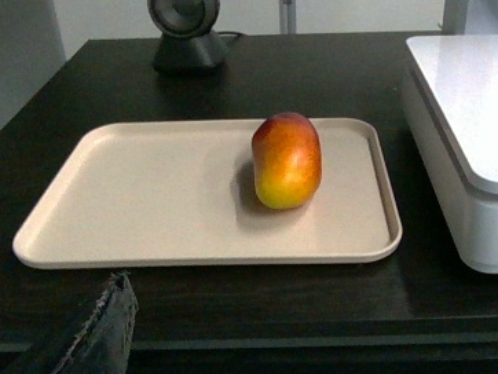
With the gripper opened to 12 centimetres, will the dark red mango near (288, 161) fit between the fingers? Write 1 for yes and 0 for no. 1
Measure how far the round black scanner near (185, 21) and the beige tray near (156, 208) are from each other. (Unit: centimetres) Best guess: 32.9 centimetres.
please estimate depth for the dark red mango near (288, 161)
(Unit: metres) It's 0.448 metres away.
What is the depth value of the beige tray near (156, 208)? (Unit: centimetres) Roughly 47.9 centimetres.
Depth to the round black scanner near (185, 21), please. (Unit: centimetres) Depth: 72.0 centimetres.
